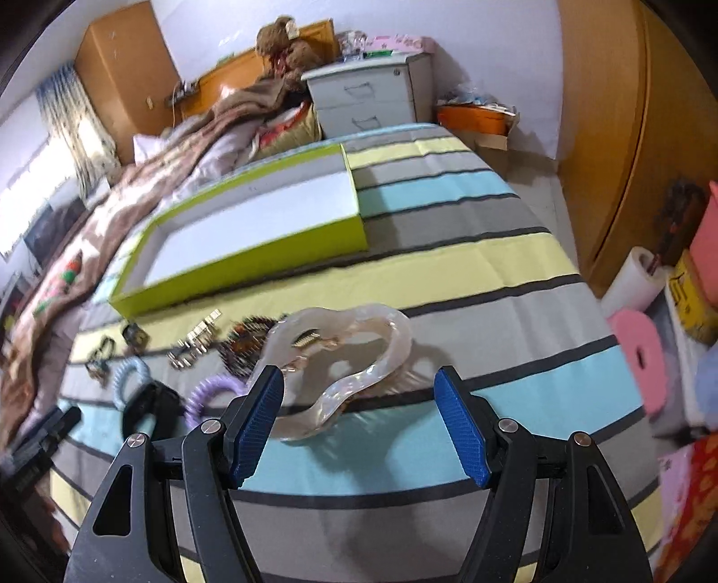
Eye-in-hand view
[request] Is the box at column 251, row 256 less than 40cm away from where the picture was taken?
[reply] yes
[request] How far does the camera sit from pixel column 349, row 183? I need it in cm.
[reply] approx. 27.1cm
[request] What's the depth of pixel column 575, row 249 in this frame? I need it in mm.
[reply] approx. 737mm
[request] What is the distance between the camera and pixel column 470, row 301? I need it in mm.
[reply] approx. 159mm
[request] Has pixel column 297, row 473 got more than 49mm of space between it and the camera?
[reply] yes
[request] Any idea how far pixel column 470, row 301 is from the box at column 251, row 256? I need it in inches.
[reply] approx. 6.0in
